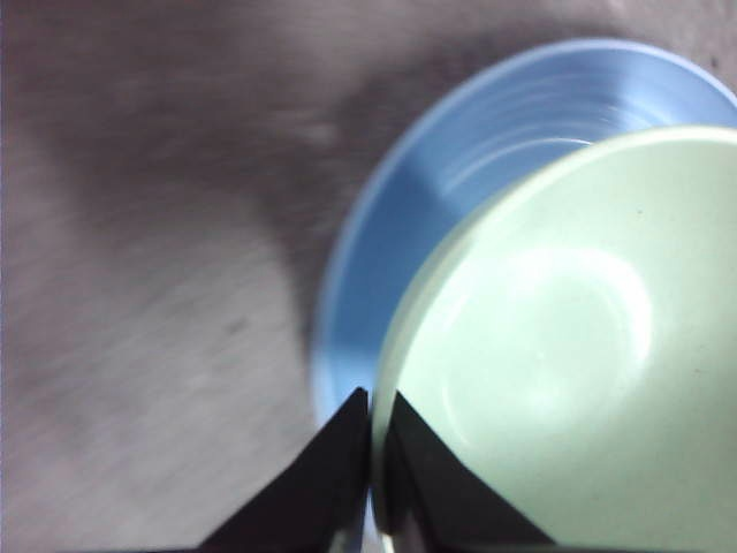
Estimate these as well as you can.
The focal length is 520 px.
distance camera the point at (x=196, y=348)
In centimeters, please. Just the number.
17
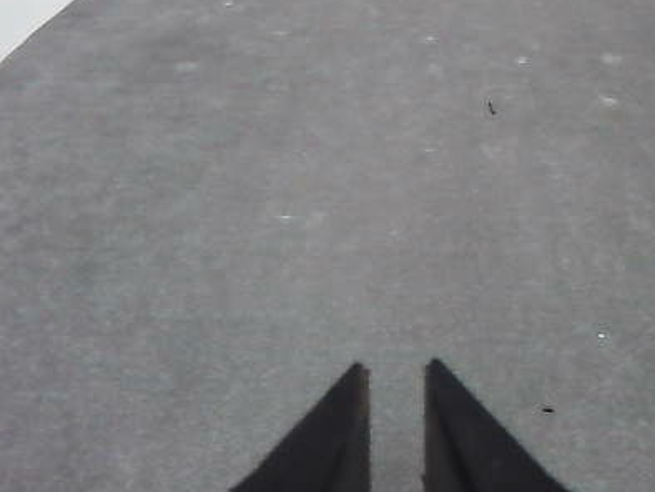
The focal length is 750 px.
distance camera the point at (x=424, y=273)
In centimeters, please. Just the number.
33
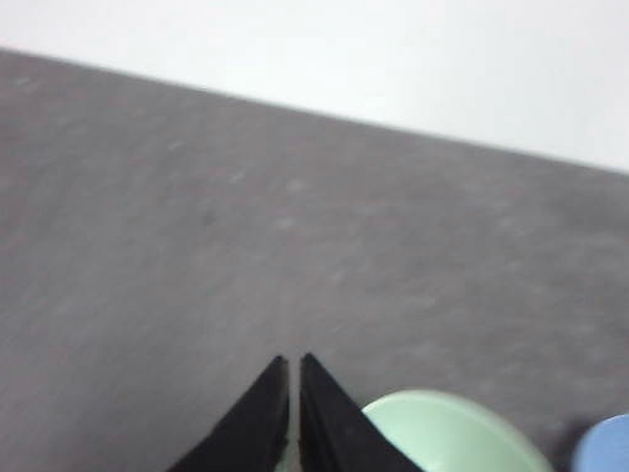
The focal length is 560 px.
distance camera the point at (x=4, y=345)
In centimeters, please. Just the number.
35
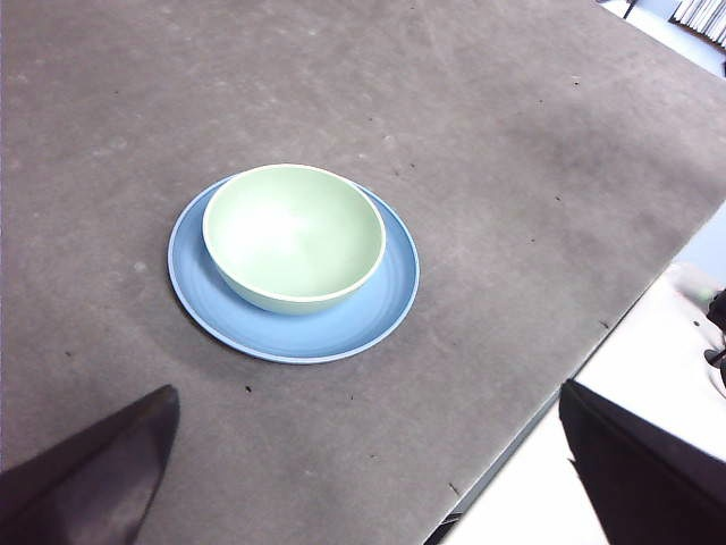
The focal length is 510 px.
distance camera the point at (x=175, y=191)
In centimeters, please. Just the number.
46
